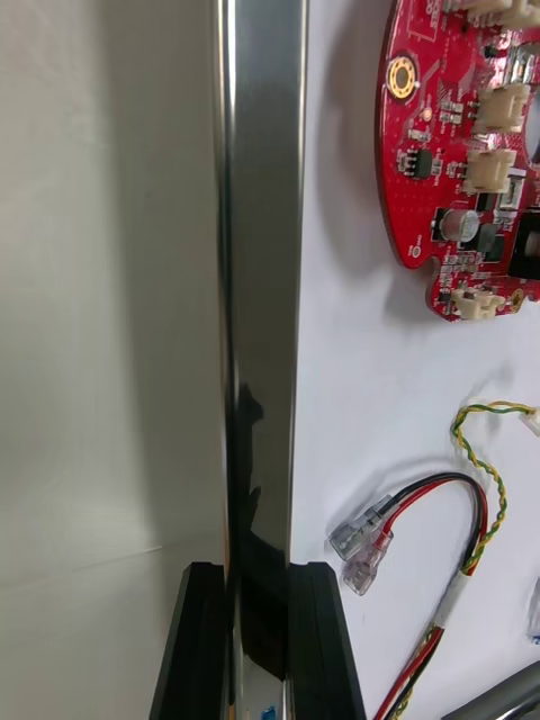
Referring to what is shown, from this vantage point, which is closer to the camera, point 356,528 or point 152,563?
point 152,563

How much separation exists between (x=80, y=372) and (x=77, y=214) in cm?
3.6

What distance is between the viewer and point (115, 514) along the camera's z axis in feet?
0.398

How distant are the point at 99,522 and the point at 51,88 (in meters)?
0.103

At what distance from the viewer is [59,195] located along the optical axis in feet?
0.298

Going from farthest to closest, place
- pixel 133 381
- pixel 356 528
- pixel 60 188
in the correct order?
pixel 356 528, pixel 133 381, pixel 60 188

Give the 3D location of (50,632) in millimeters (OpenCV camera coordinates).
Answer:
(-60, 78, 125)

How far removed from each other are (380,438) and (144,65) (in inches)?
5.09

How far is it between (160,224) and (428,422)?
0.120 m

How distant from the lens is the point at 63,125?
0.087m

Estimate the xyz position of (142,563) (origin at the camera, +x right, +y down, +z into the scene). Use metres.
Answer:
(-0.035, 0.060, 0.130)

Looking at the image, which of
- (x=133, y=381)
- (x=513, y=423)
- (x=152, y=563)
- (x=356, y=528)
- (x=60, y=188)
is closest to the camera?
(x=60, y=188)

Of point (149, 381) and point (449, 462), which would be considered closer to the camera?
point (149, 381)

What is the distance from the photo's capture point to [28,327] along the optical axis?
9.7 cm

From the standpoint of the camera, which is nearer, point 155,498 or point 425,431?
point 155,498

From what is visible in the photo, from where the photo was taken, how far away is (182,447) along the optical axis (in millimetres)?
122

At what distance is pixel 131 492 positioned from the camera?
12.1 cm

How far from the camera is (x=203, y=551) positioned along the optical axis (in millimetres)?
137

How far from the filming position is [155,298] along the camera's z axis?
106 millimetres

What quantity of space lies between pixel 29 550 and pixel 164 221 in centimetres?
9.1

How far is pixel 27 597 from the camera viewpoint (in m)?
0.119

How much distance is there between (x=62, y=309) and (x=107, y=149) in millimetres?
36

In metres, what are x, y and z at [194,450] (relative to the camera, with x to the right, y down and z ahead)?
(-0.018, 0.025, 0.124)
